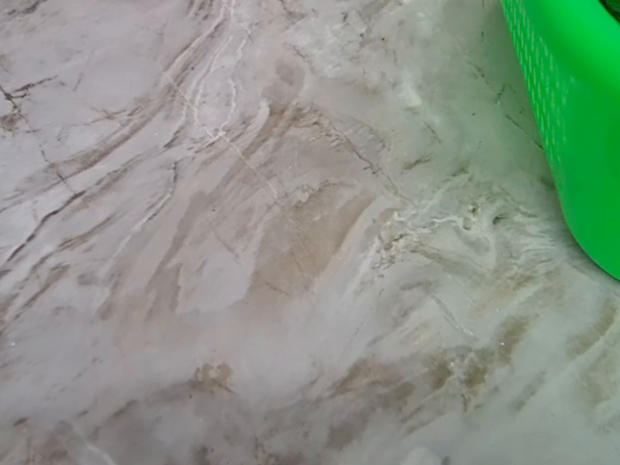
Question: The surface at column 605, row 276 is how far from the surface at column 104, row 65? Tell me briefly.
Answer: About 23.7 cm apart.

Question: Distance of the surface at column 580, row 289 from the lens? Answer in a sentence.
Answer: It's roughly 20.7 cm from the lens.

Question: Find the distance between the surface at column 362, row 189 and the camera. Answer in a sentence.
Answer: It's roughly 23.8 cm from the lens.

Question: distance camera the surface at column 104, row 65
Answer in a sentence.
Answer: That's 29.4 cm.

